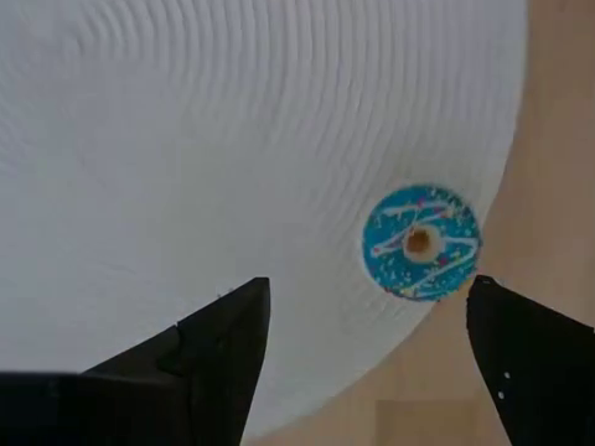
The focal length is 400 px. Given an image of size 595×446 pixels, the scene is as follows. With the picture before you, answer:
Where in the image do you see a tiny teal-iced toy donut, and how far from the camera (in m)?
[422, 242], 0.155 m

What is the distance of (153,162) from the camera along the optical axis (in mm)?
169

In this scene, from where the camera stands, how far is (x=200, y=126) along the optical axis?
0.167 m

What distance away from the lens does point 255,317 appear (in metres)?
0.092

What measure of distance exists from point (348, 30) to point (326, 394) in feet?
0.522

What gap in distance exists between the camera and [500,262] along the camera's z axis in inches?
7.07

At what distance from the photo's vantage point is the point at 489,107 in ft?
0.558

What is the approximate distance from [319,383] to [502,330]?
123 millimetres

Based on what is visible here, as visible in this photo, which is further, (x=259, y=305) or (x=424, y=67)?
(x=424, y=67)

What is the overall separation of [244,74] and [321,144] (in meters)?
0.042

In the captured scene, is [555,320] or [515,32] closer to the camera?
[555,320]

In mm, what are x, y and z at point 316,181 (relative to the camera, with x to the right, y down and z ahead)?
(8, -18, 171)

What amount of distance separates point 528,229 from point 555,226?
13 millimetres

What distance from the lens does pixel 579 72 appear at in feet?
0.557

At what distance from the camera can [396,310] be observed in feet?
0.587

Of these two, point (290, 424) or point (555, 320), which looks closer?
point (555, 320)

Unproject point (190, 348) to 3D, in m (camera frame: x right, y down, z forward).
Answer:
(-0.018, 0.021, 0.067)

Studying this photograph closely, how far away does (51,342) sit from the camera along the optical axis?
0.176 meters
